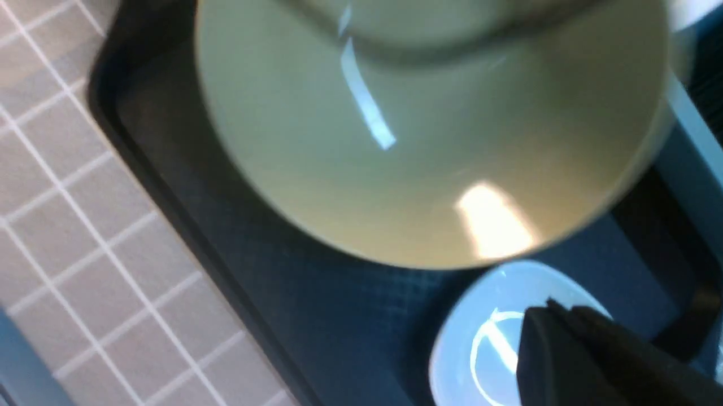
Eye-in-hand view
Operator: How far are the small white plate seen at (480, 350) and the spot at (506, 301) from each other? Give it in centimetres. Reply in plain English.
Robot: The direct distance between the small white plate seen at (480, 350) and the spot at (506, 301) works out to 3.9 centimetres.
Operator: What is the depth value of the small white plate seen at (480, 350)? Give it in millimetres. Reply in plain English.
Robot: The small white plate seen at (480, 350) lies at roughly 358 millimetres from the camera.
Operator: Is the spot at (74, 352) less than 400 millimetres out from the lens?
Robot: Yep.
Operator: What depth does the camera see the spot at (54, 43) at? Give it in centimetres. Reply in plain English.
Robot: The camera sees the spot at (54, 43) at a depth of 33.3 centimetres.
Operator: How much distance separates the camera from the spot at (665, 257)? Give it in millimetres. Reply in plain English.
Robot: The estimated depth of the spot at (665, 257) from the camera is 390 millimetres.
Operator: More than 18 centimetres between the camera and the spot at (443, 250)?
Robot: Yep.
